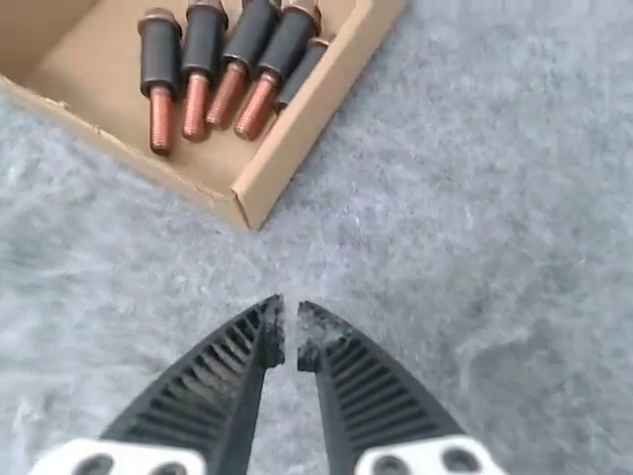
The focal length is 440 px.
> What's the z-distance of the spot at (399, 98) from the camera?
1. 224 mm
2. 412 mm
1. 224 mm
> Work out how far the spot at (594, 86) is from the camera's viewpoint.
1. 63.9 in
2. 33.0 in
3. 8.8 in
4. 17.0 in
3. 8.8 in
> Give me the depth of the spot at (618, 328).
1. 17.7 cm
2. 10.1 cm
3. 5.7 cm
1. 17.7 cm
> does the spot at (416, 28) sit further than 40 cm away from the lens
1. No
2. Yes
1. No
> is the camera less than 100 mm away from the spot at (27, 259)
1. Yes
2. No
2. No
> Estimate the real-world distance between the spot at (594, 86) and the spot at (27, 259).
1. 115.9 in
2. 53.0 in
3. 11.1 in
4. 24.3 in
3. 11.1 in
